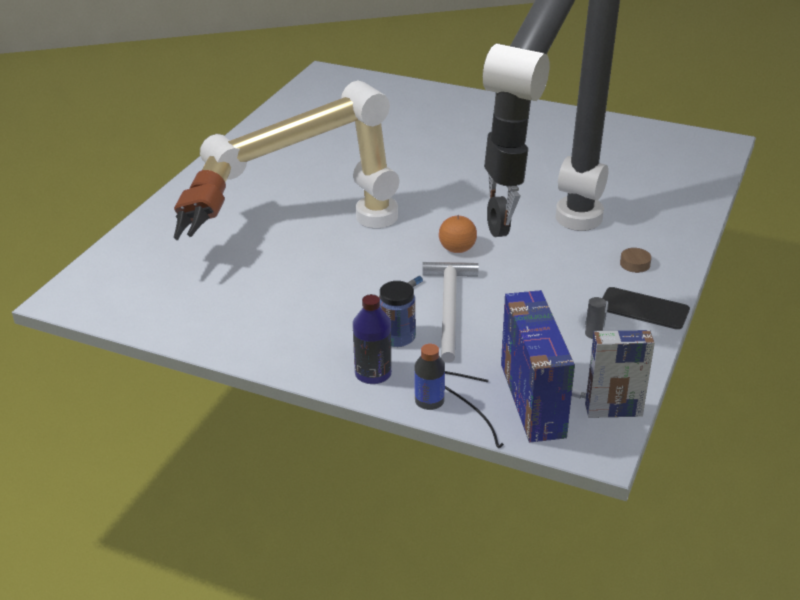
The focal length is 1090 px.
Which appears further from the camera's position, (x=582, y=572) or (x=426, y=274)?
(x=582, y=572)

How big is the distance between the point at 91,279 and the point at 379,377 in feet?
2.17

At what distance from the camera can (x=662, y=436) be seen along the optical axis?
9.187 ft

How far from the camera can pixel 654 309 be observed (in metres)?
2.04

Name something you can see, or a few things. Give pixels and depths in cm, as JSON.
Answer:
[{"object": "bottle", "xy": [429, 378], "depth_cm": 179.0}]

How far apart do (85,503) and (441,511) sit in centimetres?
86.2

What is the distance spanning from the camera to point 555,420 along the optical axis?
174.3cm

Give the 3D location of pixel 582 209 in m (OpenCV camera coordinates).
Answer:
(0.382, -0.189, 2.270)

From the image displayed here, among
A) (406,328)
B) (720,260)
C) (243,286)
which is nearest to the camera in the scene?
(406,328)

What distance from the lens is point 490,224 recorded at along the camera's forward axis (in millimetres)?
1893

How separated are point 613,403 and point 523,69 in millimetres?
563

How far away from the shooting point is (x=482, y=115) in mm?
2723

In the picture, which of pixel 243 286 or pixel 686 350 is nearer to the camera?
pixel 243 286

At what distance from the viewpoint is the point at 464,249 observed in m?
2.19

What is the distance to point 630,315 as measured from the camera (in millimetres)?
2029

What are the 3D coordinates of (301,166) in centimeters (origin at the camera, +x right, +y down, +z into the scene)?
(-22.9, -31.0, 251.9)

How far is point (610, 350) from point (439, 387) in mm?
289

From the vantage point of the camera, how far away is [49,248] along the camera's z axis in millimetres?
3550
